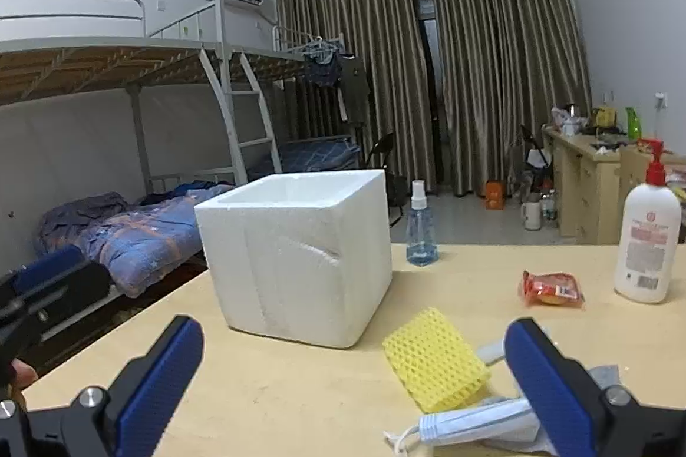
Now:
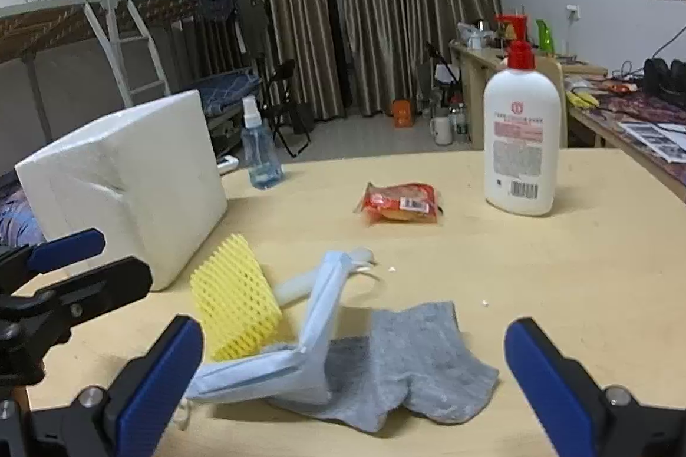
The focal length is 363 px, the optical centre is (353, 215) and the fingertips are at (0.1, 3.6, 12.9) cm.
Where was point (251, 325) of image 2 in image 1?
[469, 382]
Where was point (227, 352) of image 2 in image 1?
[443, 403]
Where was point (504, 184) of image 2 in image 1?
[632, 277]
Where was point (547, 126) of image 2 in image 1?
[671, 232]
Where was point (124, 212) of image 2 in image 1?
[336, 276]
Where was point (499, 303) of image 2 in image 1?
[635, 369]
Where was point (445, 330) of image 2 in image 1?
[614, 385]
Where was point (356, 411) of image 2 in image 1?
[557, 445]
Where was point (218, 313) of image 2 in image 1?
[428, 371]
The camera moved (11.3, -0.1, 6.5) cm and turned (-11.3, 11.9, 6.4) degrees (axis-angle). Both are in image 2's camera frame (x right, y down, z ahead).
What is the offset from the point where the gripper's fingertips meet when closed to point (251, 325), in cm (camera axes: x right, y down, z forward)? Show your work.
Match in image 1: (469, 382)
Lens distortion: too large to triangulate
Depth by eye ≈ 22.7 cm
Right of the camera ≈ -6.8 cm
Down from the camera ≈ 7.3 cm
Offset = (right, down, depth) - fingertips = (-6.8, 7.3, 22.7) - (0.1, 3.6, 12.9) = (-6.9, 3.7, 9.8) cm
Would the fingertips close on that exact spot? no
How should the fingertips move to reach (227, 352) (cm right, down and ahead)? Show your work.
Match in image 1: (443, 403)
Lens distortion: too large to triangulate
Depth by eye ≈ 22.2 cm
Right of the camera ≈ -8.5 cm
Down from the camera ≈ 9.3 cm
Offset = (right, down, depth) - fingertips = (-8.5, 9.3, 22.2) - (0.1, 3.6, 12.9) = (-8.6, 5.7, 9.3) cm
Would the fingertips close on that exact spot? no
